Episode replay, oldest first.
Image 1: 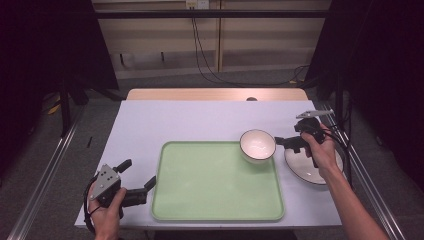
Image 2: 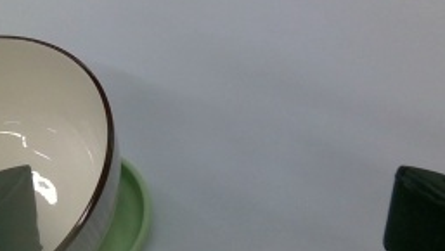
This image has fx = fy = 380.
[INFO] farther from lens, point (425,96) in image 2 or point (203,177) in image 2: point (425,96) in image 2
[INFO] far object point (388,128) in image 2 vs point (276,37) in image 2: point (276,37) in image 2
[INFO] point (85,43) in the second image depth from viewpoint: 241 mm
